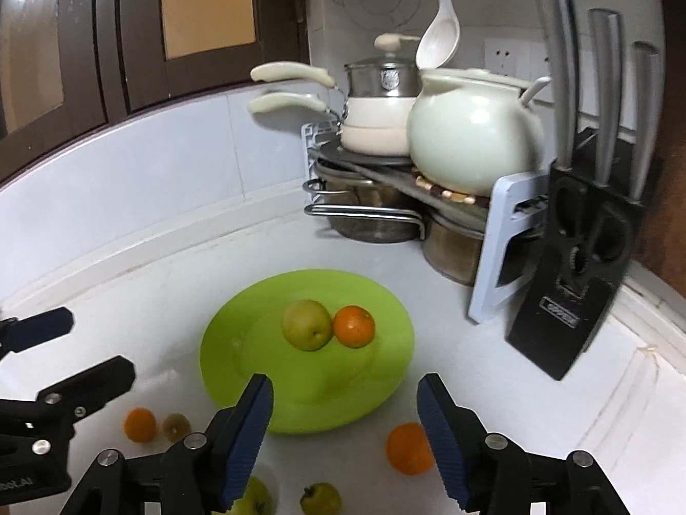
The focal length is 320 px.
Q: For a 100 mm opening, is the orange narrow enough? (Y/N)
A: Y
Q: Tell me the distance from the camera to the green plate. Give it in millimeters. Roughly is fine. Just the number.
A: 329
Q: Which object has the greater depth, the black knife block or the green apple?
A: green apple
